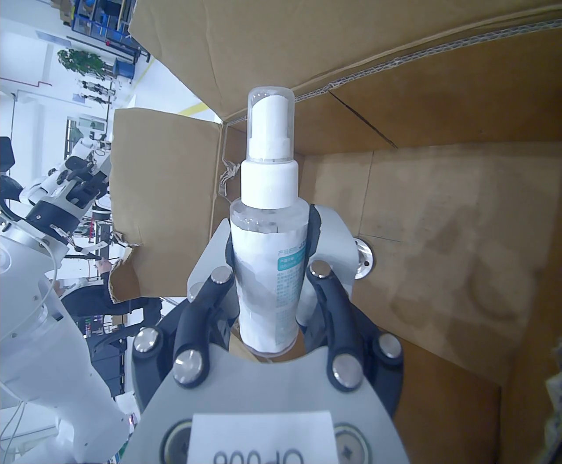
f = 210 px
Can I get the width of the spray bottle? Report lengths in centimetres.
3.7 cm
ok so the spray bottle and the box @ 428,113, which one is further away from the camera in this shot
the box
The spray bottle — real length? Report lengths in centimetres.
14.1 cm
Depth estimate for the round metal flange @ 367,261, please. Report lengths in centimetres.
26.3 cm
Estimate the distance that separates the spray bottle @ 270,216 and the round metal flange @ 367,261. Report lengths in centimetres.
21.4 cm
